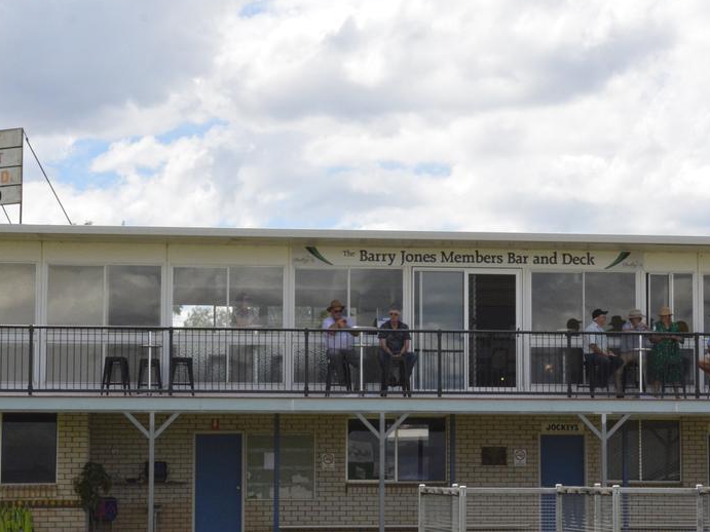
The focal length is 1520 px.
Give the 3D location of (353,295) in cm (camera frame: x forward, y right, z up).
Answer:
(2548, -2, -49)

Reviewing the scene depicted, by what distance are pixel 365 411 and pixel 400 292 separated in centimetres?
304

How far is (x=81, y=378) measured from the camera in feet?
79.8

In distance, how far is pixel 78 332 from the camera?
2443 centimetres

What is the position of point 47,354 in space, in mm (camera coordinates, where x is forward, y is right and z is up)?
(24321, -4865, -1409)

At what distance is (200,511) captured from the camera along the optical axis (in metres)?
25.2

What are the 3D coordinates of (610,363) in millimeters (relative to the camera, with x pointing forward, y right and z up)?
(24096, 4078, -1549)

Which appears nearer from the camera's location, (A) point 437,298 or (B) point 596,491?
(B) point 596,491

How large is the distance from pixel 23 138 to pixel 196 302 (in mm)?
5094

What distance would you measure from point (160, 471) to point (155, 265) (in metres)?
3.39

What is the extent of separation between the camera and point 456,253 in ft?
84.1

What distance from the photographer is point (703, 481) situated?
84.7 feet

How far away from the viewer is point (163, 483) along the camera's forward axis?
25.1 meters

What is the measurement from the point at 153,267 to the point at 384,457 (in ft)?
16.8

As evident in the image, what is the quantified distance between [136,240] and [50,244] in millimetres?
1393

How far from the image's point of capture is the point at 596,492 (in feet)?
65.7

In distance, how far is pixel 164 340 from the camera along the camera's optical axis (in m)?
24.4

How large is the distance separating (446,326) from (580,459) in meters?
3.26

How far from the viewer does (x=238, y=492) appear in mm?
25292

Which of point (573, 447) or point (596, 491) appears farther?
point (573, 447)

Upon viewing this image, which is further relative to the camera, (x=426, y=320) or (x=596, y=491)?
(x=426, y=320)
